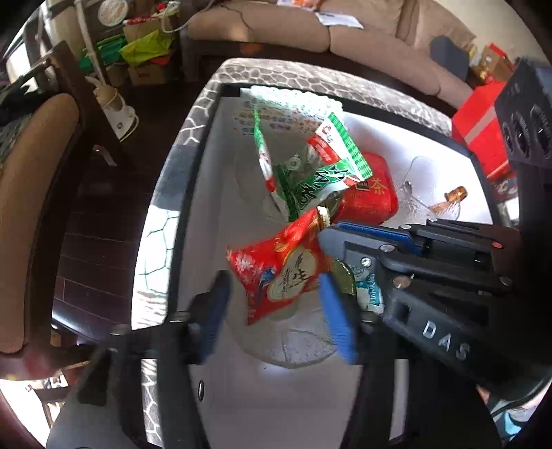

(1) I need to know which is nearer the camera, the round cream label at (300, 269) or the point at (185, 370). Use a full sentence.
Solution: Of the point at (185, 370) and the round cream label at (300, 269), the one nearer the lens is the point at (185, 370).
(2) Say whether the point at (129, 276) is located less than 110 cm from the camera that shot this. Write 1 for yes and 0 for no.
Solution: 1
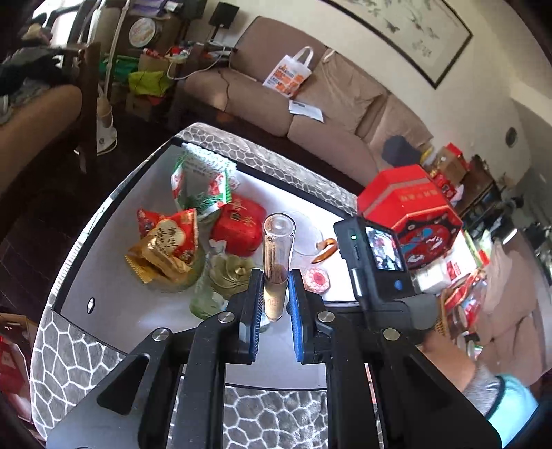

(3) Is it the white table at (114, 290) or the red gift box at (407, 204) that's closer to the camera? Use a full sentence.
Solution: Between the red gift box at (407, 204) and the white table at (114, 290), the nearer to the camera turns out to be the white table.
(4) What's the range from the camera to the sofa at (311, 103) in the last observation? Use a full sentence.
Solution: Along the camera's viewing axis, the sofa at (311, 103) in the last observation is 129.8 cm out.
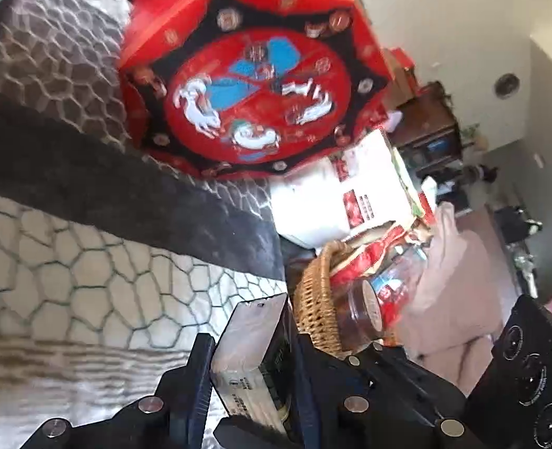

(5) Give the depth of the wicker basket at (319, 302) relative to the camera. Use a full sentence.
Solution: Along the camera's viewing axis, the wicker basket at (319, 302) is 41.0 cm out.
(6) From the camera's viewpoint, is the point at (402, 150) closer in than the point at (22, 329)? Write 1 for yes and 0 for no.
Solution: 0
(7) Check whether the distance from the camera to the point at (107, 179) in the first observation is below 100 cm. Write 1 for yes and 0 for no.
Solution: 1
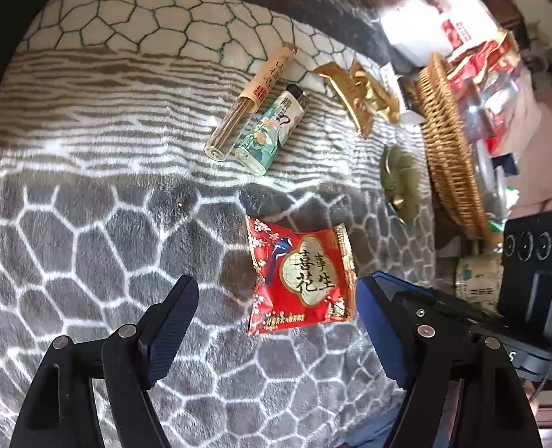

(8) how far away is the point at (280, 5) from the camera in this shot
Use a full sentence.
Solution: The z-distance from the camera to the point at (280, 5) is 19.3 cm.
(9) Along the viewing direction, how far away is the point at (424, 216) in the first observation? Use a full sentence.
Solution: From the lens, the point at (424, 216) in the first observation is about 25.2 cm away.
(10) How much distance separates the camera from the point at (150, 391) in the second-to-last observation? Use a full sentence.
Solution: The point at (150, 391) in the second-to-last observation has a depth from the camera of 21.8 cm.
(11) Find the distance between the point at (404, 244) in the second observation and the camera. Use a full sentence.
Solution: The camera sees the point at (404, 244) in the second observation at a depth of 42.2 cm.
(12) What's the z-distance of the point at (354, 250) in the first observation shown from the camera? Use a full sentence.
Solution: The camera sees the point at (354, 250) in the first observation shown at a depth of 10.7 cm.
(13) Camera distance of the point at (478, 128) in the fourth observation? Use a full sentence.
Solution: The distance between the lens and the point at (478, 128) in the fourth observation is 25.2 cm.
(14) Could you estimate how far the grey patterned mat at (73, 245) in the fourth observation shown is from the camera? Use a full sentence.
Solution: The grey patterned mat at (73, 245) in the fourth observation shown sits 9.7 cm from the camera.
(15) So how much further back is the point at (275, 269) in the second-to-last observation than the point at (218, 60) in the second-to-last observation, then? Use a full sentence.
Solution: The front-to-back separation from the point at (218, 60) in the second-to-last observation back to the point at (275, 269) in the second-to-last observation is 23.1 cm.
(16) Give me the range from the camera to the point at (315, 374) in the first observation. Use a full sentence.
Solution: Measured from the camera, the point at (315, 374) in the first observation is 17.7 cm away.
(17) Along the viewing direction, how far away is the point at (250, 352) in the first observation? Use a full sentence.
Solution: Measured from the camera, the point at (250, 352) in the first observation is 18.0 cm away.
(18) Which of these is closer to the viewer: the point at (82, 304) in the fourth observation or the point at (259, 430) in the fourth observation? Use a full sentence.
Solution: Of the point at (82, 304) in the fourth observation and the point at (259, 430) in the fourth observation, the lower depth value goes to the point at (82, 304) in the fourth observation.
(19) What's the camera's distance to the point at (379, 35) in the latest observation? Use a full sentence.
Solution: Relative to the camera, the point at (379, 35) in the latest observation sits at a depth of 30.7 cm.
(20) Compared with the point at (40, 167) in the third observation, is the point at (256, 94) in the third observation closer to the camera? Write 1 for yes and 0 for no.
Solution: 0
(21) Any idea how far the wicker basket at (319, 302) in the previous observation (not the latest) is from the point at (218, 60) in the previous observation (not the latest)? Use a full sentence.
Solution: The estimated distance from the point at (218, 60) in the previous observation (not the latest) to the wicker basket at (319, 302) in the previous observation (not the latest) is 30.9 cm.
